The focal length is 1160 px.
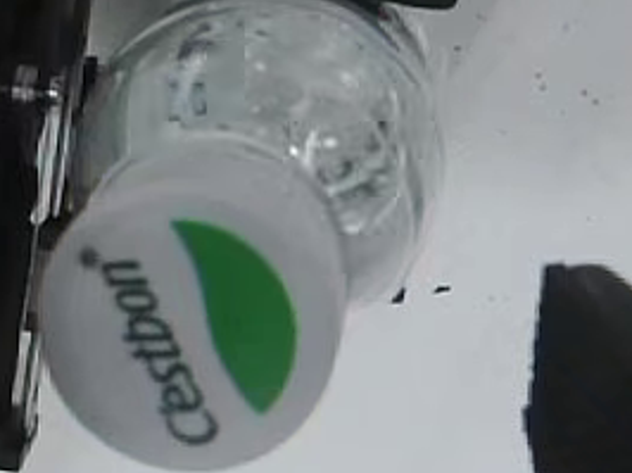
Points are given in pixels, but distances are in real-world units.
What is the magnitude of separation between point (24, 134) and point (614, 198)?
0.150 metres

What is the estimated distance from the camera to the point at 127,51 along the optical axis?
0.190 metres

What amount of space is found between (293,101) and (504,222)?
13.4 centimetres

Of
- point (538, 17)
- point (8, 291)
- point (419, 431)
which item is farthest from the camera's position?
point (419, 431)

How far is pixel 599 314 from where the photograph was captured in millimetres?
108

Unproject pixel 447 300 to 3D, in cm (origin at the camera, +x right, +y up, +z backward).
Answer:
(3.4, -1.6, -30.6)

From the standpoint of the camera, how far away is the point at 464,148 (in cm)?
29.2

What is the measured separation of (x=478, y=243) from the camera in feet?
0.984

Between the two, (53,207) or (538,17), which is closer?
(53,207)

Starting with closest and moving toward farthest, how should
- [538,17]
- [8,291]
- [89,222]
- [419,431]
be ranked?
[89,222], [8,291], [538,17], [419,431]

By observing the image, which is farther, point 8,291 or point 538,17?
point 538,17

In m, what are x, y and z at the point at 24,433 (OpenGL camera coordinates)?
(-0.062, -0.042, -0.252)

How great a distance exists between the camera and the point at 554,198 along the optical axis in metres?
0.294

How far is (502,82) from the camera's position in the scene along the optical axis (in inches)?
11.27

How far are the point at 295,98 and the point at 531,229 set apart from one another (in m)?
0.136

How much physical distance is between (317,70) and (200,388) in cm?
7.2

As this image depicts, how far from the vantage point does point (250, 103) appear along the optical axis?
17.3cm

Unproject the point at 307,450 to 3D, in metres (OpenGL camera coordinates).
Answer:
(-0.003, -0.057, -0.323)

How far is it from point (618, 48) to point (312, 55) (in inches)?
4.91

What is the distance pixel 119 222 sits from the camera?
119 millimetres

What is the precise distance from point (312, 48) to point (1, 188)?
73 mm

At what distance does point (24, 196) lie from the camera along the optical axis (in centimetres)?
22.9
